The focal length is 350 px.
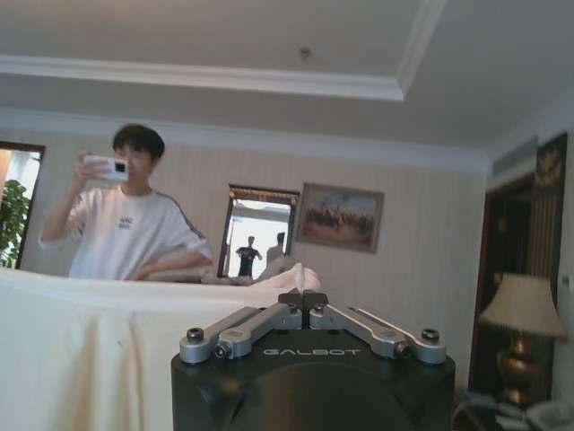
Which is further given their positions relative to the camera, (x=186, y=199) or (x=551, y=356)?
(x=186, y=199)

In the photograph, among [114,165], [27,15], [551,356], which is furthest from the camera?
[27,15]

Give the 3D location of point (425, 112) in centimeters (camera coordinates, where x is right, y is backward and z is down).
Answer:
(112.5, -275.4, -82.9)

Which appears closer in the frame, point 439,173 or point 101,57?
point 101,57

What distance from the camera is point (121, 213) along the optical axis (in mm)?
1486

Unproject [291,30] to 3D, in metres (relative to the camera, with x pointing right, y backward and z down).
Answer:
(0.052, -2.159, -1.160)

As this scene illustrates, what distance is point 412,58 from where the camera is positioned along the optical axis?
7.192 ft

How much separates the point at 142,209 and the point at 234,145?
93.64 inches

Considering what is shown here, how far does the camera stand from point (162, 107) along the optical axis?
3399 mm

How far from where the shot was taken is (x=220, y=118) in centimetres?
346.8

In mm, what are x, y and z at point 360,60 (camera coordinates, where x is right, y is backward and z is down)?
(527, -2382, -1072)

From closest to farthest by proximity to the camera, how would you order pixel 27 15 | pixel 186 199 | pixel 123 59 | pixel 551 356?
pixel 551 356
pixel 27 15
pixel 123 59
pixel 186 199

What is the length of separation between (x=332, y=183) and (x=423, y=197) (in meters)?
0.897

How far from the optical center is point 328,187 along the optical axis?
3557 millimetres

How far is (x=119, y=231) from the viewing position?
146.8 cm

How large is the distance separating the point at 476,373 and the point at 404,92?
96.38 inches

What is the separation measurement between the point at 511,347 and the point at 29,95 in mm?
4664

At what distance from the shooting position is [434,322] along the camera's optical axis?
10.691 feet

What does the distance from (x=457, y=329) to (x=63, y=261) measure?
13.557ft

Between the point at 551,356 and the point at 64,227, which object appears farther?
the point at 551,356

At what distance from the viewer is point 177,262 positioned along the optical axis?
4.884 feet

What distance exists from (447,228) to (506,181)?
64.9cm

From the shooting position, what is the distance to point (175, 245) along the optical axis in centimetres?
152.6
